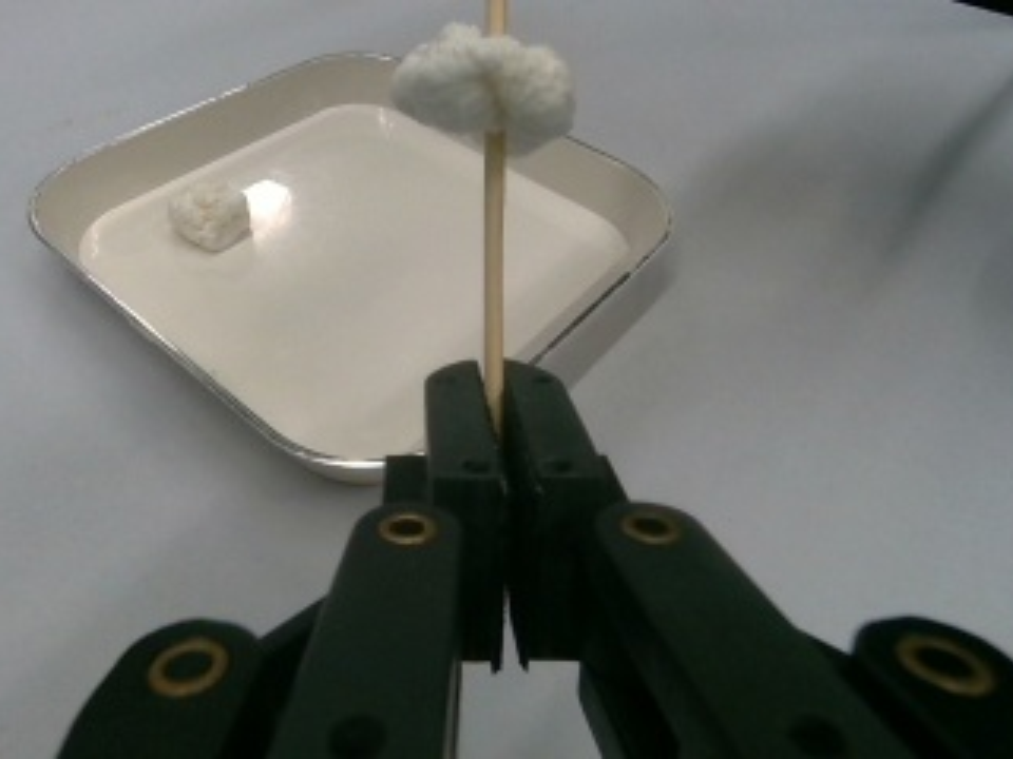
Scanning the image like a line of English text, which would you come to first, the thin wooden skewer at 495,143 or the white marshmallow at 207,210? the white marshmallow
From the camera's spot, on which side of the white marshmallow at 207,210 should I tell someone to look for the thin wooden skewer at 495,143, left or right? right
If the camera were focused on the thin wooden skewer at 495,143, would switching to the white marshmallow at 207,210 mean focusing farther away? yes
